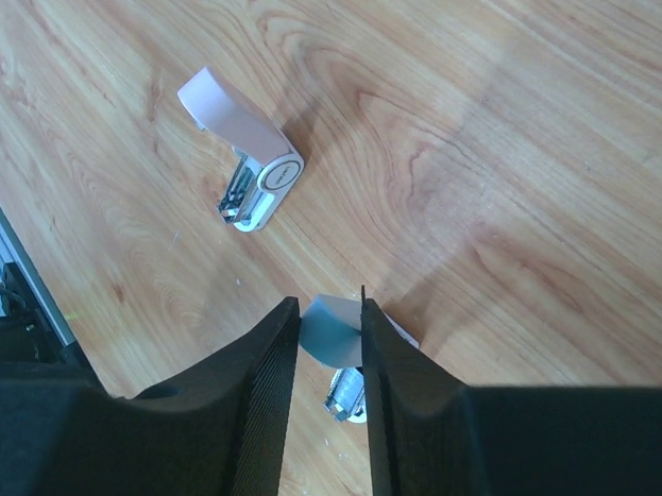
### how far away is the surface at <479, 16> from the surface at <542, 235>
84 mm

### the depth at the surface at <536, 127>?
160 mm

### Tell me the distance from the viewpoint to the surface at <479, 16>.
167 mm

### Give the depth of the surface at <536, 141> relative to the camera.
161 mm

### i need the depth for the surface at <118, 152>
354 mm

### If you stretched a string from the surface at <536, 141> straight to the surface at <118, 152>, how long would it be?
307 mm

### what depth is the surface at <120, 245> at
377 mm

